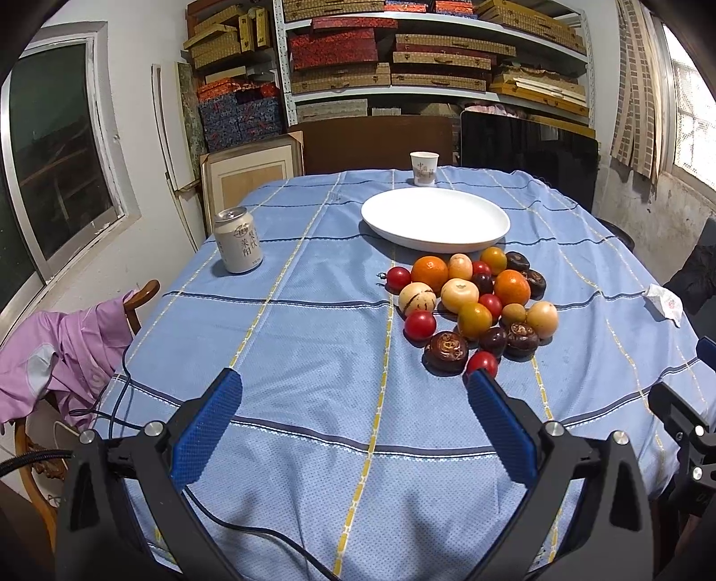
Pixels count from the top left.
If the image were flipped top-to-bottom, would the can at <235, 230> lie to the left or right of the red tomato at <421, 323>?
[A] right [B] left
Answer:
[B]
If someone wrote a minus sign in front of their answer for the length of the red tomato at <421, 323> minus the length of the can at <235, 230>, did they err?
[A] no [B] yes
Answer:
[A]
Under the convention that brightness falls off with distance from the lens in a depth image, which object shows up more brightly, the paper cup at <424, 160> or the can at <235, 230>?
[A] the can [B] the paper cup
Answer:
[A]
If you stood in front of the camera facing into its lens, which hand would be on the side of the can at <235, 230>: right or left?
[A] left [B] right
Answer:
[B]
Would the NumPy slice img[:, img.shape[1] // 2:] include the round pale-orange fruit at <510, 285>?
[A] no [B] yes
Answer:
[B]
